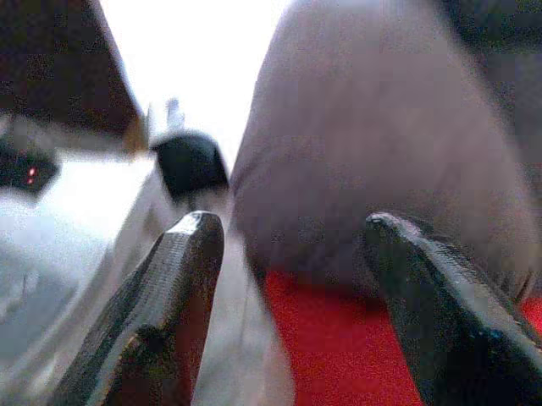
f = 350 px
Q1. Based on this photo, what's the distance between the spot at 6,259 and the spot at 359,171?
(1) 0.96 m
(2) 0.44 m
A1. 2

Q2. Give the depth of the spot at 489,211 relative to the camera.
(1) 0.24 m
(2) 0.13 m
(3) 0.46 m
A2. 1

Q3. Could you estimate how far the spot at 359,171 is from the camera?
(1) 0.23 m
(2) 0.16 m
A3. 1

